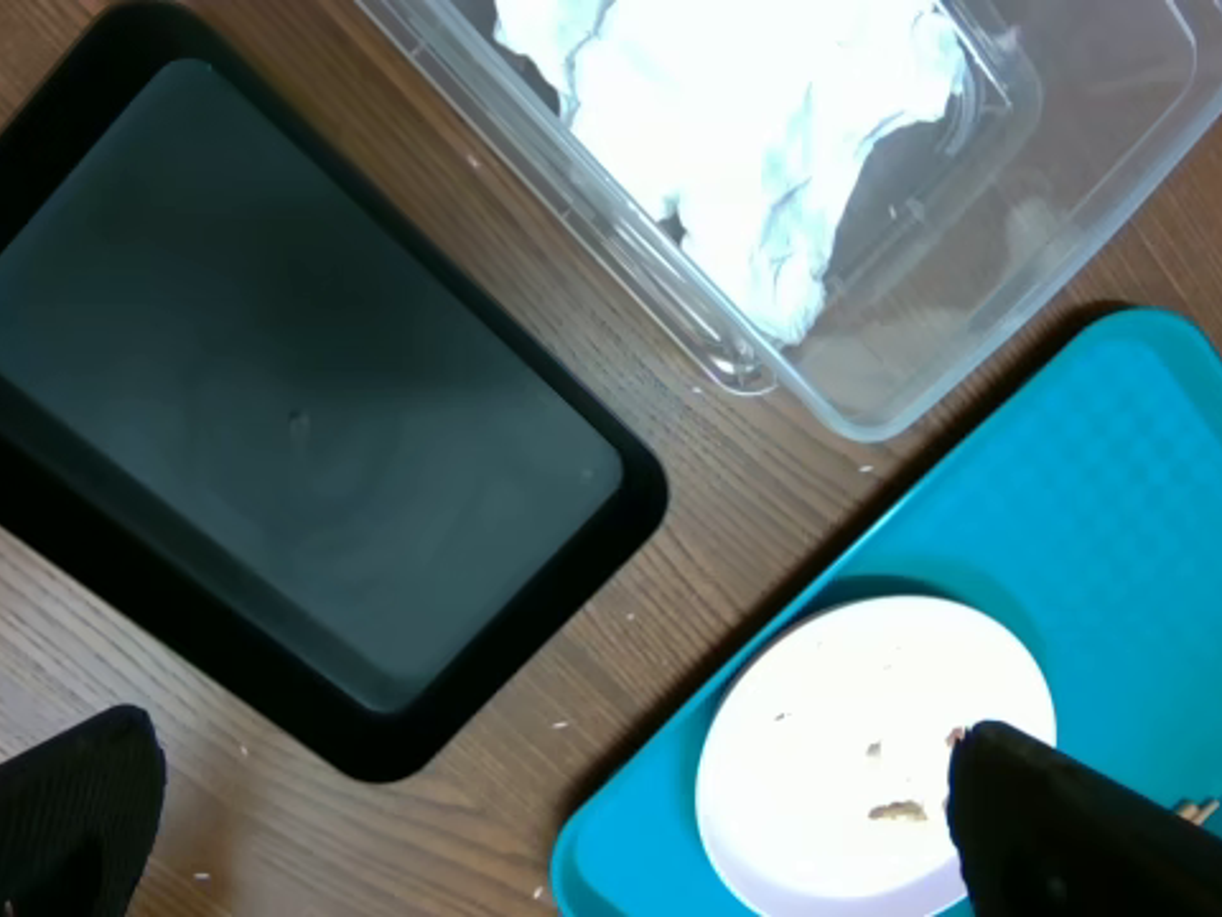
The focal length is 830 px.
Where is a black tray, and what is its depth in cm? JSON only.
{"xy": [276, 436], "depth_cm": 34.5}
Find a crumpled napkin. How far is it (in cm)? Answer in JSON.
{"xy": [765, 128], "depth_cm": 33.4}
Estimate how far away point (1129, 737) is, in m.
0.449
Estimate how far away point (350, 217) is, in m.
0.330
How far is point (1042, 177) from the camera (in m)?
0.371
